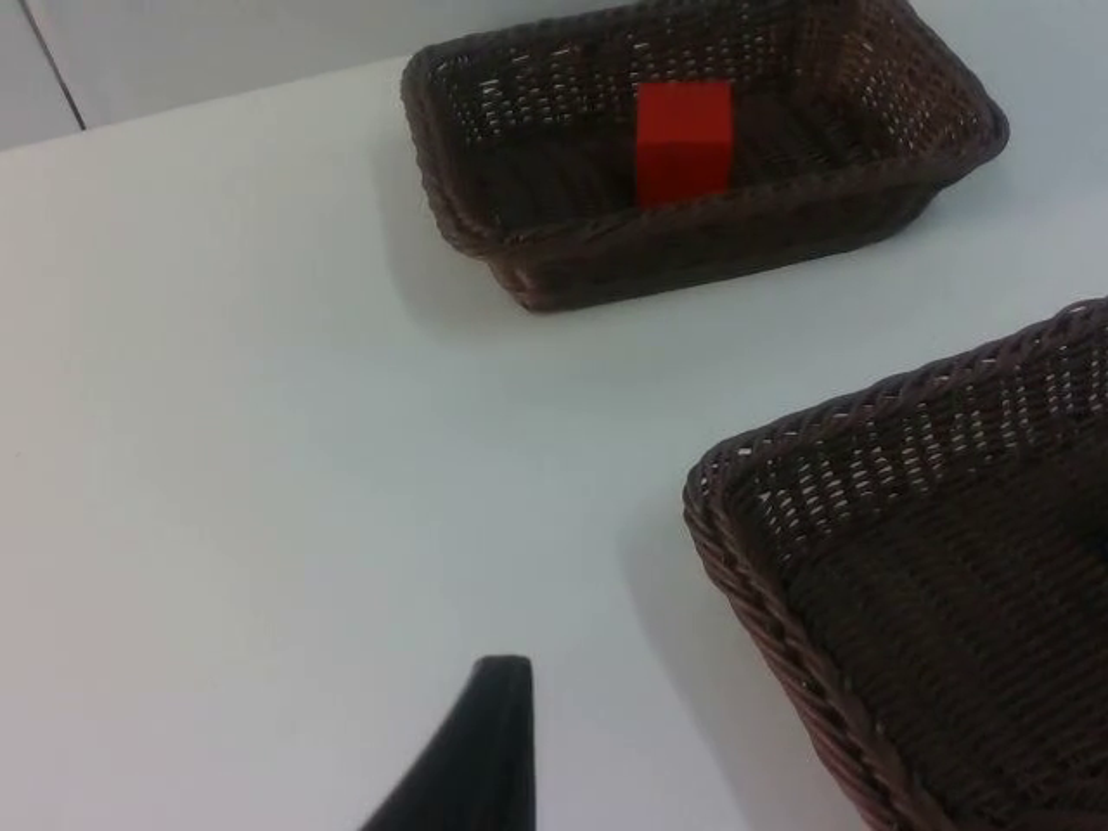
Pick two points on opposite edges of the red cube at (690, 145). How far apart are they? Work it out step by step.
True span ≈ 4.9 cm
Endpoints: (636, 145), (733, 145)
Span in pixels = 733 - 636 = 97 px
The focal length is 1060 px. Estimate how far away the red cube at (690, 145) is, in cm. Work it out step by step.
Distance = focal length * true span / span in pixels = 1060 * 4.9 / 97 = 53.5 cm
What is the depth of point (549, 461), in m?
0.502
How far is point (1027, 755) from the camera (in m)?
0.390
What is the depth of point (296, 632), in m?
0.452
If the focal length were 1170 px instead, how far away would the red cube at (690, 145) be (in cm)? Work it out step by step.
Distance = focal length * true span / span in pixels = 1170 * 4.9 / 97 = 59.1 cm
